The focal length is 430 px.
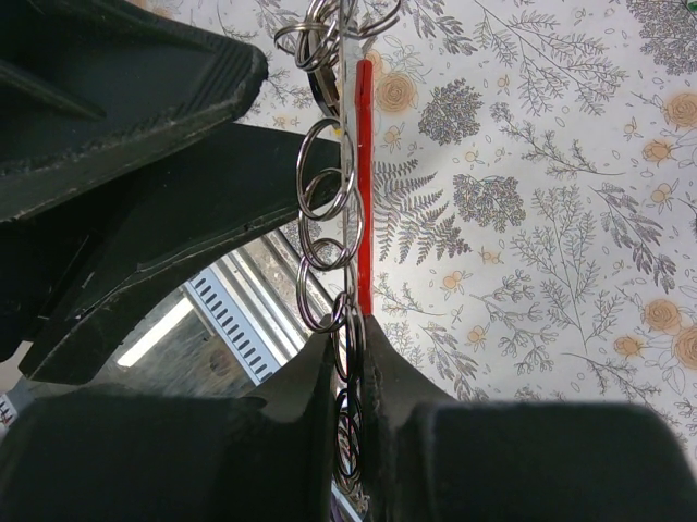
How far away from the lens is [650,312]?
1.236 feet

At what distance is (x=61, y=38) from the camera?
0.099 m

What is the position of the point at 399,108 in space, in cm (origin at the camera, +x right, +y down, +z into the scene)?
(4.6, -15.6, 42.1)

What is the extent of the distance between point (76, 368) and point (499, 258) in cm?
35.5

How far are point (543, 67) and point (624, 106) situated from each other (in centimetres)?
7.7

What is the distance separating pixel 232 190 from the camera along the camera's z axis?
11.9cm

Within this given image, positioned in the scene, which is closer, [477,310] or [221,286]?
[477,310]

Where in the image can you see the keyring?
(350, 331)

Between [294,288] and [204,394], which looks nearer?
[294,288]

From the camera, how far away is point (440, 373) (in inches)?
16.91

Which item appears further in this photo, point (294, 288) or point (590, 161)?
point (294, 288)

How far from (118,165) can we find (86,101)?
1.5 centimetres

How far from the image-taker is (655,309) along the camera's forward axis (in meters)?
0.376

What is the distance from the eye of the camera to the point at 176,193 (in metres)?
0.126

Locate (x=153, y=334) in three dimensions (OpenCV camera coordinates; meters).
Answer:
(-0.241, 0.083, 0.514)

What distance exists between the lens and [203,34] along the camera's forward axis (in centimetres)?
8.0

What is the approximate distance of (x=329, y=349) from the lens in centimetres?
10.8
